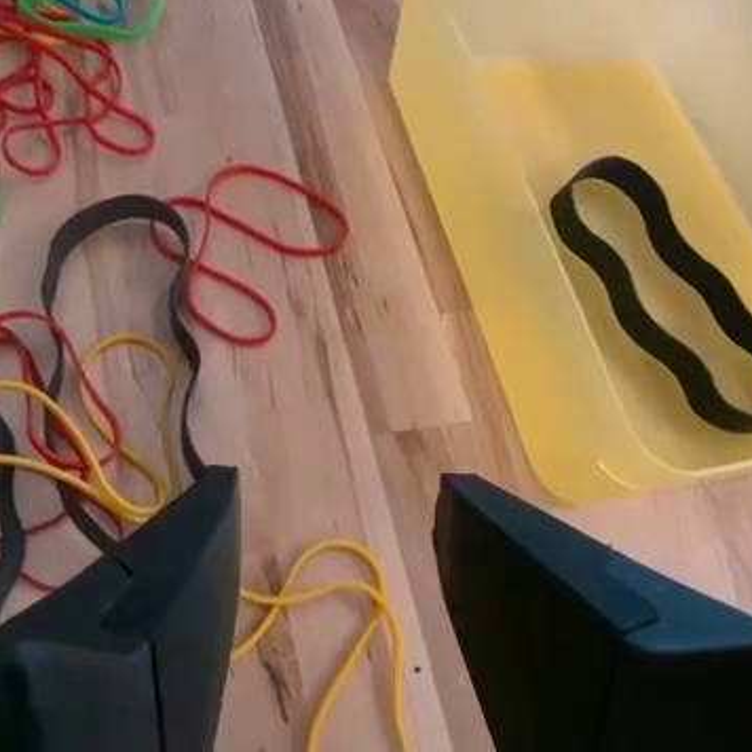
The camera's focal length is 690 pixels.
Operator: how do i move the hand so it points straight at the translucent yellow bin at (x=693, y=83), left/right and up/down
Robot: Right 21.3 cm / up 7.4 cm
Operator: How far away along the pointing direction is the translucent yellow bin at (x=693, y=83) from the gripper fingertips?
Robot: 30.7 cm
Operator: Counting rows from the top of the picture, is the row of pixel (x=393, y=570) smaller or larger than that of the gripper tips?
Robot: Larger
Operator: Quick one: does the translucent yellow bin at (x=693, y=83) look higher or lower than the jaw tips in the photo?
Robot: Higher
